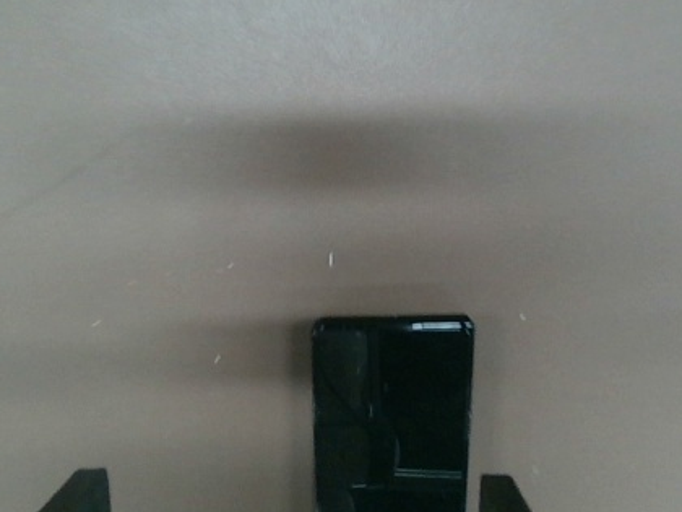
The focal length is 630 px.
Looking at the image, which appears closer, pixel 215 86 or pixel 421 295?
pixel 215 86

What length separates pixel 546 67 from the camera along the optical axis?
250 millimetres

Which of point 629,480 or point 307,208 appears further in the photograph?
point 629,480

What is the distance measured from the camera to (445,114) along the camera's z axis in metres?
0.254

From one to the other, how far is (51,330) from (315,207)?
5.08 inches

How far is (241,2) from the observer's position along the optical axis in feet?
0.792

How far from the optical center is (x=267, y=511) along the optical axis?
30.2 cm

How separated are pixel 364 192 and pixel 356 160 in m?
0.014

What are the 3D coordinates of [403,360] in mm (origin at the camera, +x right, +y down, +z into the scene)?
(27, 45, 271)

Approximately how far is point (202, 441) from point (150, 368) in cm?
4.3

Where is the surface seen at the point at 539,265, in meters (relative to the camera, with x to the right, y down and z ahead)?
(0.086, 0.004, 0.272)

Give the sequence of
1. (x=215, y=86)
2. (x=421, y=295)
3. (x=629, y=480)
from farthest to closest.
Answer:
(x=629, y=480) > (x=421, y=295) > (x=215, y=86)

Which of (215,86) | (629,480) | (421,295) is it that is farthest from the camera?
(629,480)

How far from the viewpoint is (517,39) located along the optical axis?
0.247 m

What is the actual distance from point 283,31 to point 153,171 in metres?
0.077

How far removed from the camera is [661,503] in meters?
0.305

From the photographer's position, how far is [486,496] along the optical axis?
13.8 cm

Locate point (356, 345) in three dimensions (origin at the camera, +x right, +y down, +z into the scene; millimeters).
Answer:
(7, 38, 269)

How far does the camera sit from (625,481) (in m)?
0.301

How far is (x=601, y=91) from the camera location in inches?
9.95

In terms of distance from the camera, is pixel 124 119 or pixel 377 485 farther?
pixel 377 485

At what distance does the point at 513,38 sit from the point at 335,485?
0.681 ft

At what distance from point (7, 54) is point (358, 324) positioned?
0.177 m
